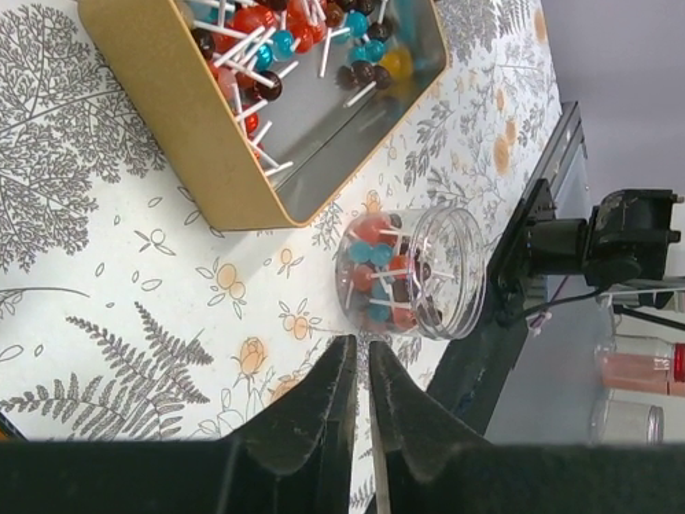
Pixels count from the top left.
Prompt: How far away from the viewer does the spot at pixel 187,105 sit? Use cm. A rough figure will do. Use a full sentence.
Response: The camera sees the spot at pixel 187,105 at a depth of 21 cm.

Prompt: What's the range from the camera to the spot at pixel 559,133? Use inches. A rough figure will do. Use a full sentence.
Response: In camera coordinates, the spot at pixel 559,133 has a depth of 28 in.

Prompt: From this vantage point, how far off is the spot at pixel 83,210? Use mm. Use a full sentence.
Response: From where the picture was taken, the spot at pixel 83,210 is about 212 mm away.

